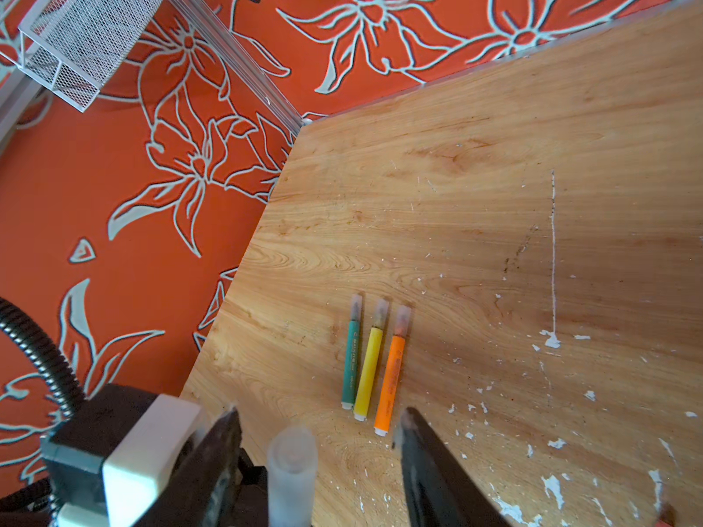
Q1. Will a move to the left bring the gripper farther from the green pen at (351, 365)?
A1. Yes

Q2. Straight-line distance from the fingertips of the gripper to the yellow pen at (375, 341): at most 10 cm?
A2. No

Q3. Would the fingertips end up beyond the green pen at (351, 365) if the gripper moved forward exactly 40 cm?
A3. Yes

